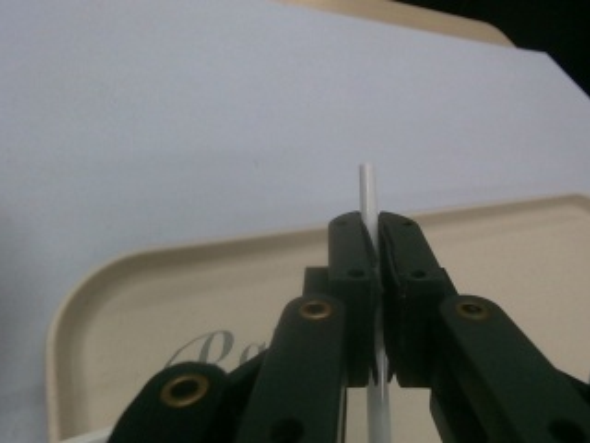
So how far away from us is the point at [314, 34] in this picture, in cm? 34.0 cm.
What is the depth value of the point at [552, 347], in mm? 213 mm.
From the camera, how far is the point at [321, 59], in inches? 12.5 in.
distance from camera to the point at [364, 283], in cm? 7.6 cm.
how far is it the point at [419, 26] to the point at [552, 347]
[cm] 41.4 cm.
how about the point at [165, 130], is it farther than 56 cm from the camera No.
